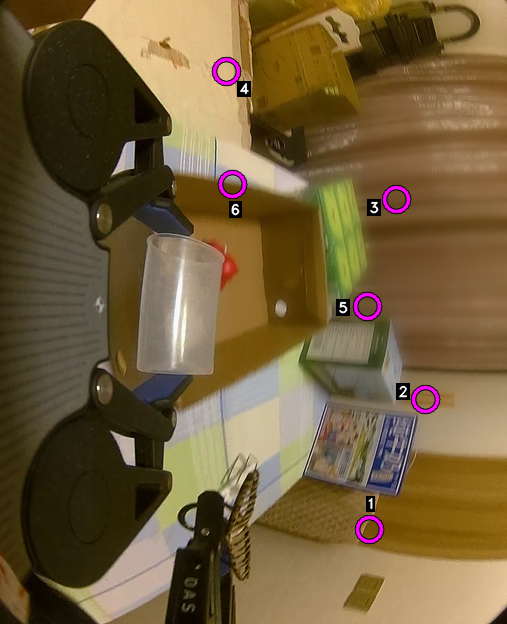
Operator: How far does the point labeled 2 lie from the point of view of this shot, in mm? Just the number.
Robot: 998
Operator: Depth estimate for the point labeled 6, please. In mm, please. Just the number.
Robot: 293
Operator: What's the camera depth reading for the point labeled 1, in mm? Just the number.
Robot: 774
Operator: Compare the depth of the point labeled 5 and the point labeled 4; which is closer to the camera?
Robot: point labeled 4
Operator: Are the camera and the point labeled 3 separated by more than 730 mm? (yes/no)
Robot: Yes.
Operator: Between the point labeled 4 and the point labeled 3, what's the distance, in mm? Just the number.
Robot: 1055
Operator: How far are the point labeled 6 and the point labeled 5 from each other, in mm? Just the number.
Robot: 1400
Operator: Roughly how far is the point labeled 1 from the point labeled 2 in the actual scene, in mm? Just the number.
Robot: 565
